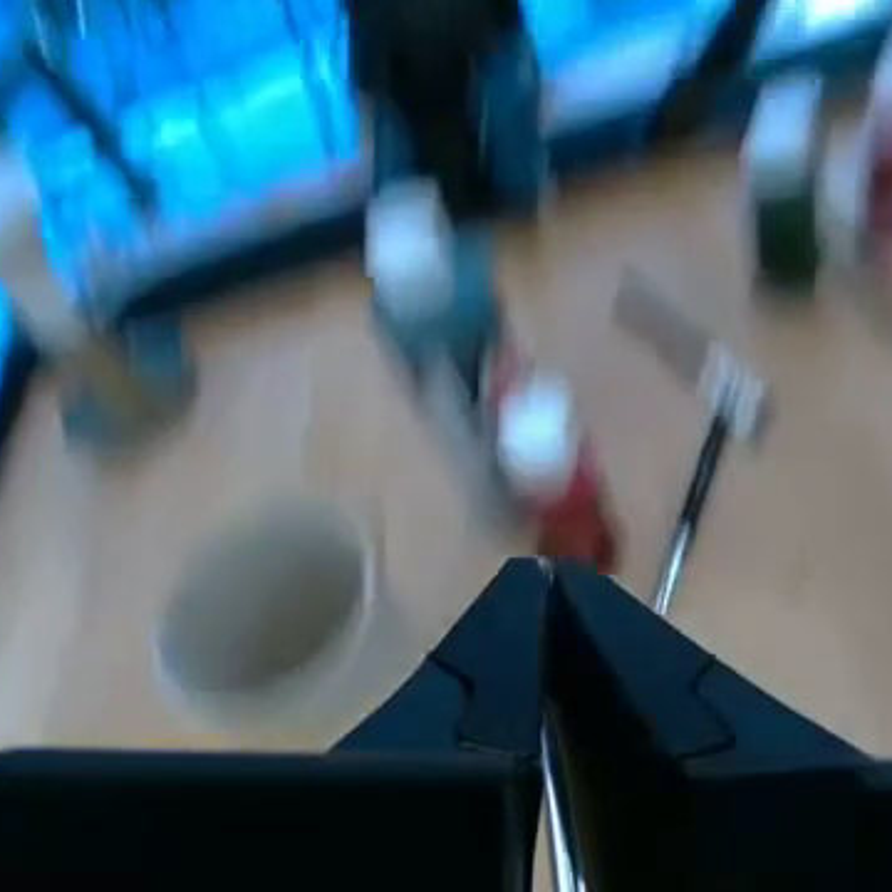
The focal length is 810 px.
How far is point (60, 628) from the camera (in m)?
0.451
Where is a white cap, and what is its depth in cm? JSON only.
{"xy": [538, 432], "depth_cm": 29.0}
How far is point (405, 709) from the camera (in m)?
0.065
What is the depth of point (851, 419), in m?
0.366
